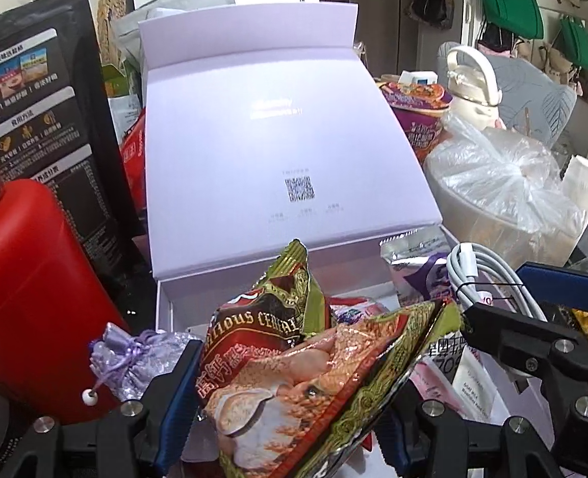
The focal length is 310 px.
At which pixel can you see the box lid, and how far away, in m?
(280, 150), 0.236 m

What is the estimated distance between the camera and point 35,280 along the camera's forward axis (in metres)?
0.11

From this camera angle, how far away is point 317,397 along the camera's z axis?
0.212ft

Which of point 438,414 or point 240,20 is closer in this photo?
point 438,414

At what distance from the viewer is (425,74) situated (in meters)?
0.52

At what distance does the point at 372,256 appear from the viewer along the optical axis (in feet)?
0.75

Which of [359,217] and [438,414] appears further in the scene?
[359,217]

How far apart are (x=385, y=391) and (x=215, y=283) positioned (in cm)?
15.7

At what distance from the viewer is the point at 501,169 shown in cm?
22.4

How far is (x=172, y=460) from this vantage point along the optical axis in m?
0.06

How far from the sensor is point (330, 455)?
0.06m

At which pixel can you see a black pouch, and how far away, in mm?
[41, 114], 154 mm

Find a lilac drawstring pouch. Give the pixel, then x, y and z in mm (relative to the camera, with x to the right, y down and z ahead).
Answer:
[132,359], at (-67, 49, 111)

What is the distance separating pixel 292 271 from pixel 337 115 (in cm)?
18.5

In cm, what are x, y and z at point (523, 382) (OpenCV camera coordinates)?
(9.6, 5.6, 9.2)

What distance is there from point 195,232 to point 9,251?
0.409 feet

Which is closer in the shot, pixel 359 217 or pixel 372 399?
pixel 372 399

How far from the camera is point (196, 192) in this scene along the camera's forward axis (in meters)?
0.22

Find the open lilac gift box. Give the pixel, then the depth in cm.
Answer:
[173,298], 20.1 cm

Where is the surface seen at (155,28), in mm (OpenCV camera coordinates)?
(-128, -207, 231)

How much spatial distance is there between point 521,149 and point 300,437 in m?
0.31

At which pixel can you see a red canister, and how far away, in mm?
[15, 287], 96 mm
